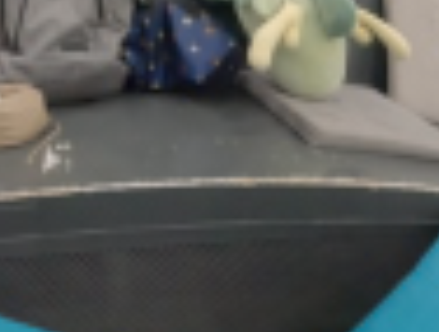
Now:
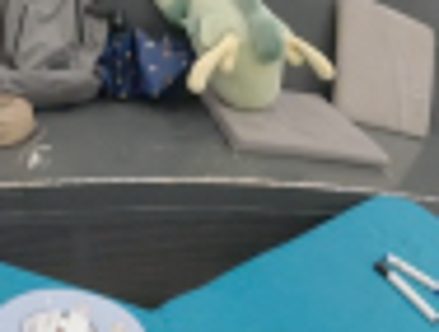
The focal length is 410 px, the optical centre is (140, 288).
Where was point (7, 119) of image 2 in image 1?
[10, 110]
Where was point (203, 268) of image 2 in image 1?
[281, 301]
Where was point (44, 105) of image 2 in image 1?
[57, 98]
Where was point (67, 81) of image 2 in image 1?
[87, 65]
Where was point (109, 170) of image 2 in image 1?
[160, 170]
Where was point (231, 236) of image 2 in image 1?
[319, 256]
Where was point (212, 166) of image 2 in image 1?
[293, 162]
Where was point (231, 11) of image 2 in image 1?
out of view
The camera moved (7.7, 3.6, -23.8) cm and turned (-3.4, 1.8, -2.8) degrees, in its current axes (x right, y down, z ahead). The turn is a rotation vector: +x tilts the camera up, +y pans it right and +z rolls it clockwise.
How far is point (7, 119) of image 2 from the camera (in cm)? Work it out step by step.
In image 1: (10, 110)
Lens distortion: too large to triangulate
Estimated depth ~ 79.3 cm
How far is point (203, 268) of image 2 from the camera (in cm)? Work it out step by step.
In image 1: (281, 301)
Lens distortion: too large to triangulate
Estimated depth ~ 90.9 cm
